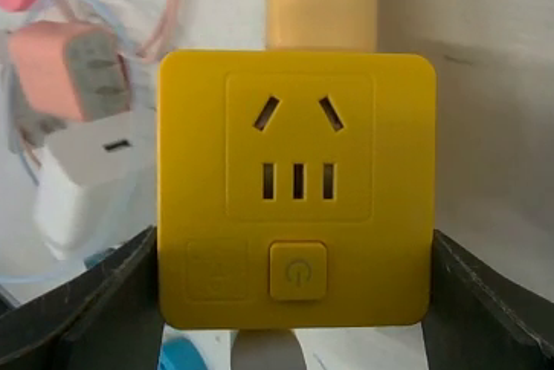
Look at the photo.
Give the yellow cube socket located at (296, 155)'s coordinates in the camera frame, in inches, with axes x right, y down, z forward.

0.0, -0.1, 4.9

